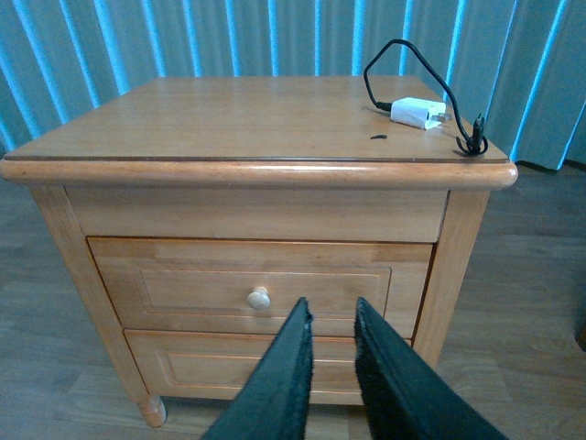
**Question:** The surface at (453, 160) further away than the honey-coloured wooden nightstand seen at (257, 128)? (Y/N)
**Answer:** N

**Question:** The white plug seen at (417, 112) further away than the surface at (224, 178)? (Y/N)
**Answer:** Y

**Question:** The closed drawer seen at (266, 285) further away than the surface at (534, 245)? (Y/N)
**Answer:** N

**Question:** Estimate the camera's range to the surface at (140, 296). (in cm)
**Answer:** Close to 44.0cm.

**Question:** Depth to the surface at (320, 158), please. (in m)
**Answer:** Roughly 0.324m from the viewpoint.

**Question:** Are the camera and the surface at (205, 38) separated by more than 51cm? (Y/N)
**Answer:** Y

